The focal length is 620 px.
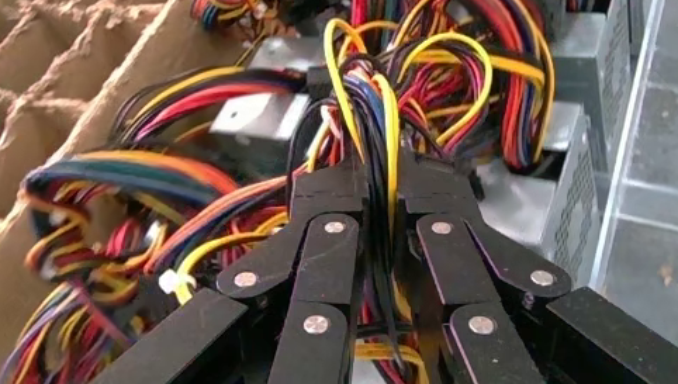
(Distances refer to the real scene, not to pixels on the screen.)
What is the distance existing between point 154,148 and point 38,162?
0.117 metres

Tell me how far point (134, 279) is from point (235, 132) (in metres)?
0.106

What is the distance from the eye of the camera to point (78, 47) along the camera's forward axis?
42.2cm

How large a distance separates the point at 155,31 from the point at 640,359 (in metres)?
0.346

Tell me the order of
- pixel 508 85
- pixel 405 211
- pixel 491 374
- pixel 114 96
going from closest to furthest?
pixel 491 374 < pixel 405 211 < pixel 508 85 < pixel 114 96

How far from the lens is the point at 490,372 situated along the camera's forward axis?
8.3cm

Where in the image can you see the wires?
[373, 100]

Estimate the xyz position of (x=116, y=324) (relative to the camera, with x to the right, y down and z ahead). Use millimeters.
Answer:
(-95, 56, 265)

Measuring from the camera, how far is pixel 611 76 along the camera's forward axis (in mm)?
339

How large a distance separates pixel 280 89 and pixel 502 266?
25.1 centimetres

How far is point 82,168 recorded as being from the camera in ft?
0.754

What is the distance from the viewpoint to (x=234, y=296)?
0.100 meters

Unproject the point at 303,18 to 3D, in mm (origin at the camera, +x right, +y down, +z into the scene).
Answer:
(-22, -107, 372)

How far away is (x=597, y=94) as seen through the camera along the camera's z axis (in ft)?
1.039

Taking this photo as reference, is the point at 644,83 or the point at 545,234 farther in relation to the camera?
the point at 644,83

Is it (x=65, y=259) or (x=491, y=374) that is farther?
(x=65, y=259)

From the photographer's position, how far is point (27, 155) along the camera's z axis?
0.398m

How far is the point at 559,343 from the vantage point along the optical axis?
0.097 m
